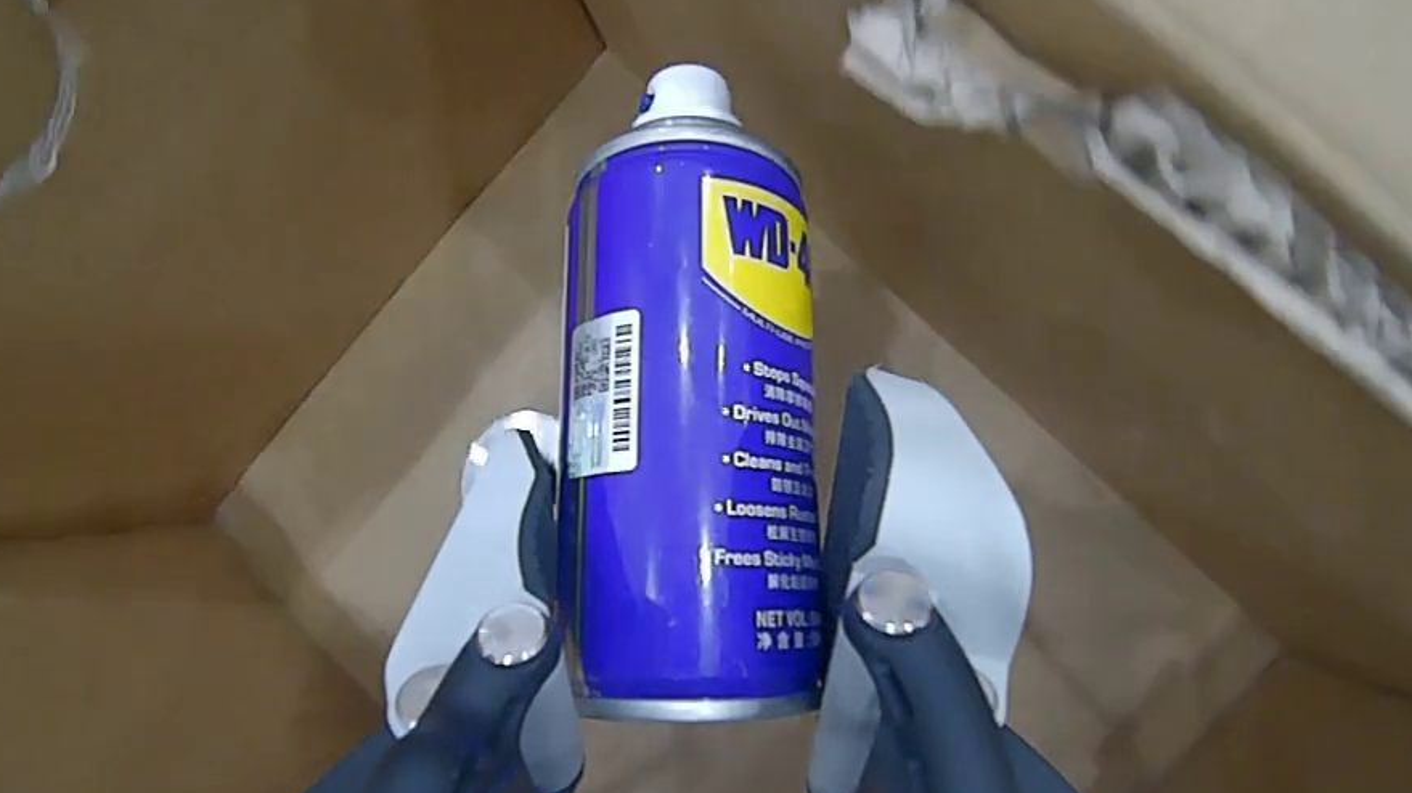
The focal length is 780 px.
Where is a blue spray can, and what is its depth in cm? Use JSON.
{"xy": [688, 509], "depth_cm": 10.1}
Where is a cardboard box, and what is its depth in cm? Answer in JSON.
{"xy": [1244, 4], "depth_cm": 8.5}
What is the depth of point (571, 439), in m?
0.113
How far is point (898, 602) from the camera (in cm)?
8.3
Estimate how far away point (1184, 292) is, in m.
0.112
